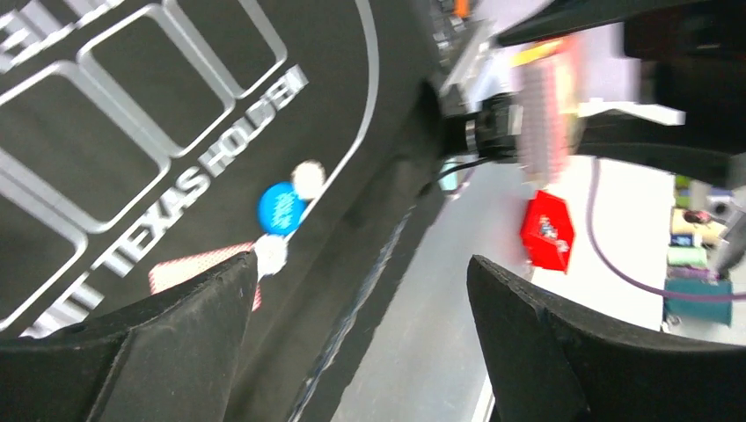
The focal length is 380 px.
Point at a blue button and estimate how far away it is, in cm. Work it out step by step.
Pixel: (281, 207)
Edge pixels: (265, 191), (294, 229)
Size in pixels = √((294 − 265)² + (229 − 191)²) = 48 px
Real size ≈ 4.8 cm
Distance from the camera = focal length × real size ÷ size in pixels = 380 × 4.8 ÷ 48 = 38.0 cm
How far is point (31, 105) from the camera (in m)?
0.231
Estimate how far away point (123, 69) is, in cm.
26.8
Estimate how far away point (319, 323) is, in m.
0.420
